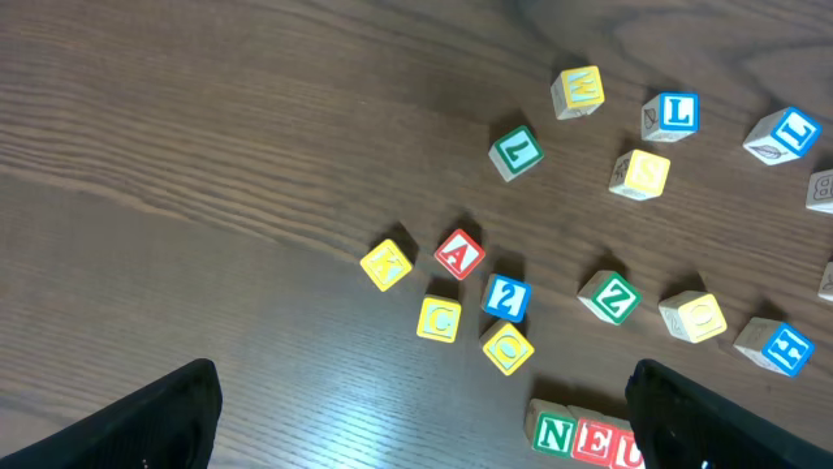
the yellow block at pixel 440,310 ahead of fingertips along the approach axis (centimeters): 19
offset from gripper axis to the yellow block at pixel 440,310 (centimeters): right 2 / down 12
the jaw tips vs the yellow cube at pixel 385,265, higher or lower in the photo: lower
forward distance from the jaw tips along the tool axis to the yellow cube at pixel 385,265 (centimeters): 21
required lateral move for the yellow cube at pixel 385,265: left
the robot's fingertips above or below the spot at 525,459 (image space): above
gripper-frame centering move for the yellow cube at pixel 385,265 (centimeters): left 3 / down 9
